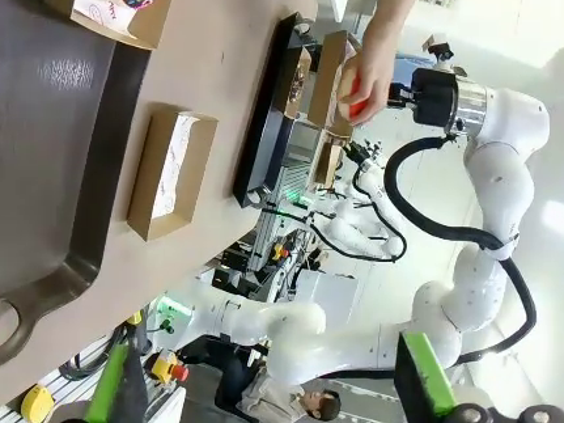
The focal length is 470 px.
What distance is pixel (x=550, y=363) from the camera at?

102.5 inches

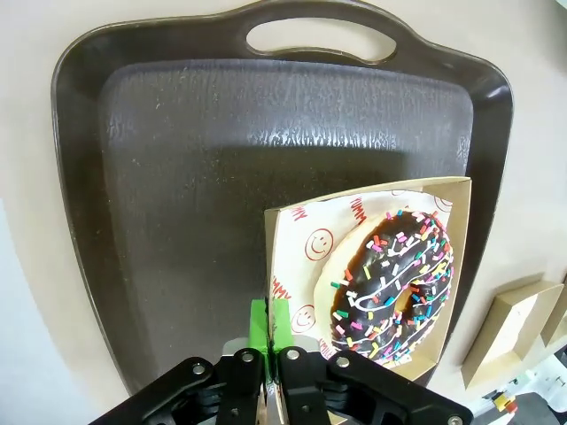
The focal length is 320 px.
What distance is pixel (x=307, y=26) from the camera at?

6.4 inches

